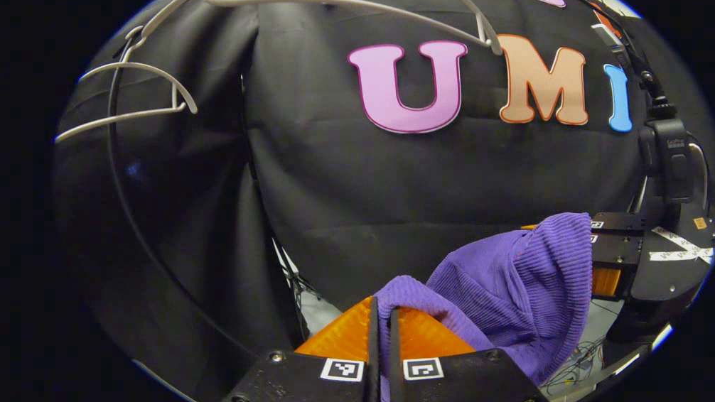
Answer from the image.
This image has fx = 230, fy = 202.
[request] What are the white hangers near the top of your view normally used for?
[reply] Hanging up clothes
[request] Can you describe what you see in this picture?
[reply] Your gripper is holding a purple ribbed cloth that another robot gripper is also near, in front of a black fabric backdrop with white hangers and colourful letters.
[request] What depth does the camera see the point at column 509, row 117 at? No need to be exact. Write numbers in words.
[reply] Four hundred forty-eight millimetres
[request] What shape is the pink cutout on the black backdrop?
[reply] It is shaped like a capital letter U.
